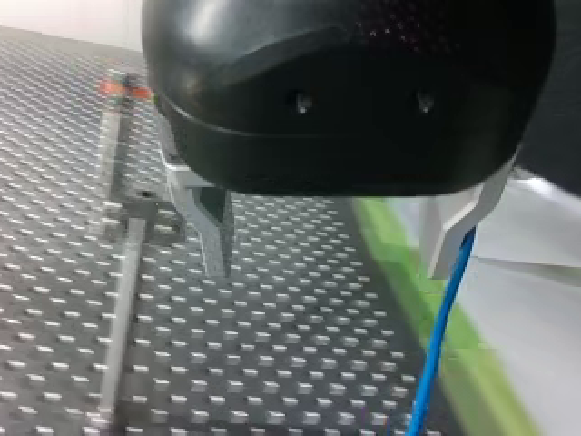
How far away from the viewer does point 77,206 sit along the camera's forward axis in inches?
16.17

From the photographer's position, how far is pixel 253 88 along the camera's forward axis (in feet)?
0.255

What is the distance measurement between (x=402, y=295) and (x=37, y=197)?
0.281m

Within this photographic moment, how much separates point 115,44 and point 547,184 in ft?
2.126

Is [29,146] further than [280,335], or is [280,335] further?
[29,146]

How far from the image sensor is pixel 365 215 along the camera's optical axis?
51.5cm

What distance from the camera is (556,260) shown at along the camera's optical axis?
538 millimetres

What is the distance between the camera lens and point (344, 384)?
31.8 centimetres

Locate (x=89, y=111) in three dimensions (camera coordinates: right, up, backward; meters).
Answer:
(-0.205, 0.109, -0.569)

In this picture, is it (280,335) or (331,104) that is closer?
(331,104)

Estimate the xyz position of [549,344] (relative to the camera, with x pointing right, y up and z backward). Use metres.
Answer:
(0.192, -0.094, -0.409)

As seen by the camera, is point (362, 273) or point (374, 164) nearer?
point (374, 164)

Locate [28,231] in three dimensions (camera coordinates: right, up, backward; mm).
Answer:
(-176, -9, -371)

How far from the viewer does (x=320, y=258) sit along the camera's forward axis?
1.411 ft

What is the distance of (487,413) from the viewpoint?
326mm

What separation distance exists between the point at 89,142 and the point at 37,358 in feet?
0.898

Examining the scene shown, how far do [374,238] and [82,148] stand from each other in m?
0.272

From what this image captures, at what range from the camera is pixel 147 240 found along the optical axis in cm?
21.2

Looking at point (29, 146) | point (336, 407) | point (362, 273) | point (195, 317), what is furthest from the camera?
point (29, 146)

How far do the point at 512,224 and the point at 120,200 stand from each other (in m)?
0.507

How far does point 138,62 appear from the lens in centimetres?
75.3

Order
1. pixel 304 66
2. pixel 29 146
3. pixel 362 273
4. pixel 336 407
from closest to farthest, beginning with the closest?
pixel 304 66 < pixel 336 407 < pixel 362 273 < pixel 29 146

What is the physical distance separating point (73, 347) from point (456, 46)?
0.273 metres
